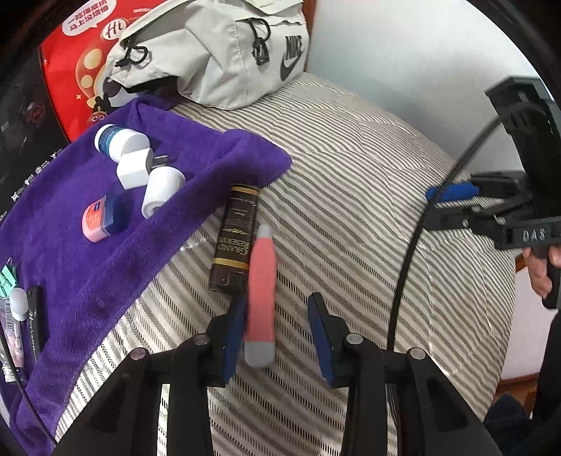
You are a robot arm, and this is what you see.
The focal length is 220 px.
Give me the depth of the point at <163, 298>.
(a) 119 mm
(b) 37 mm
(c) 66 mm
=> (a)
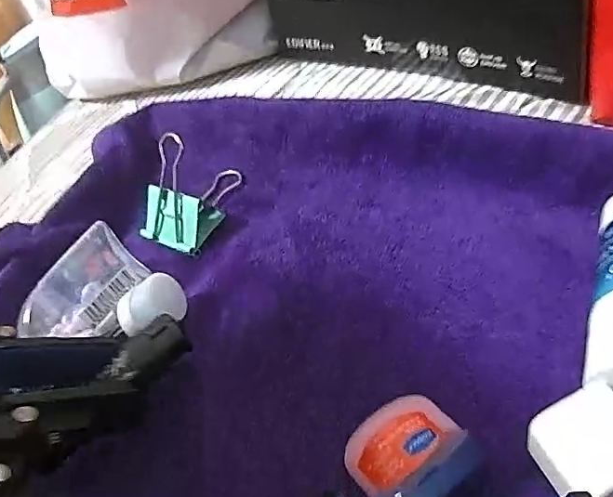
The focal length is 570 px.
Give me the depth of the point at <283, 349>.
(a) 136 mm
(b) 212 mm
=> (b)
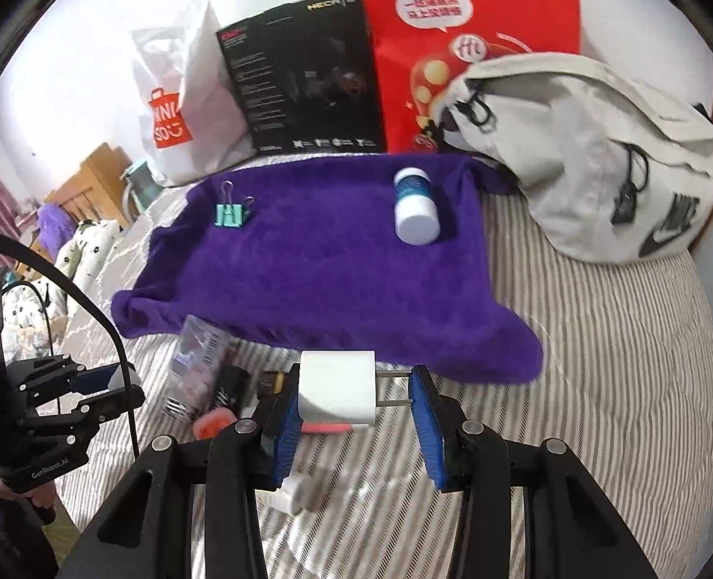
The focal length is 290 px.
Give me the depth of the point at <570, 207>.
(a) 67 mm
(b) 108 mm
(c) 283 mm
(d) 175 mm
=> (d)
